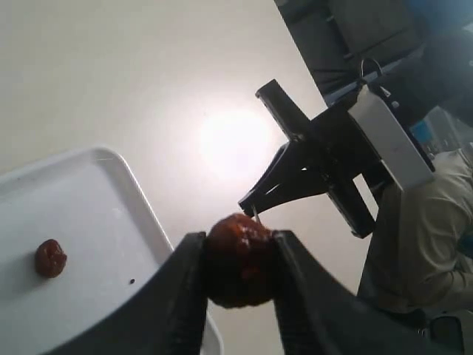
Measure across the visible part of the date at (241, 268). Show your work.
Physical size ≈ 2.8 cm
Opposite edges: (240, 213), (242, 307)
Size in pixels = √((242 − 240)² + (307 − 213)²) = 94 px
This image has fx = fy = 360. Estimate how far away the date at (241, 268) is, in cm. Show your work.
Depth = focal length × physical size / size in pixels = 360 × 2.8 / 94 = 10.7 cm
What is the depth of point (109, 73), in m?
0.406
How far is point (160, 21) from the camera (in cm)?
51.3
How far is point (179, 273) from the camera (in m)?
0.089
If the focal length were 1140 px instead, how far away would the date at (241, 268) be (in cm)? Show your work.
Depth = focal length × physical size / size in pixels = 1140 × 2.8 / 94 = 34.0 cm
